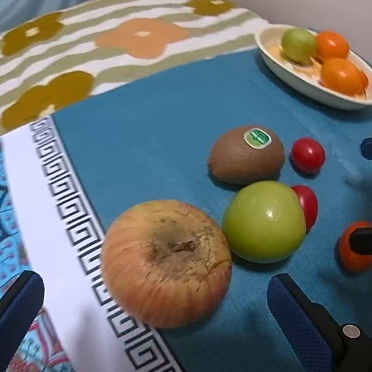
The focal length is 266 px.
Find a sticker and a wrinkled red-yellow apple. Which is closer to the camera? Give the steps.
Sticker: pixel (258, 139), depth ≈ 18.6 cm
Wrinkled red-yellow apple: pixel (166, 262), depth ≈ 11.8 cm
Depths: 11.8 < 18.6
Closer to the camera: wrinkled red-yellow apple
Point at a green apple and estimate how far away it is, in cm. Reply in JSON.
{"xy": [263, 222], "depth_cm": 14.3}
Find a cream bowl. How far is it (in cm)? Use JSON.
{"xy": [292, 76], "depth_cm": 24.7}
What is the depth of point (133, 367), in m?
0.142
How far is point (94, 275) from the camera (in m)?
0.175
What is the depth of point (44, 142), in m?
0.243
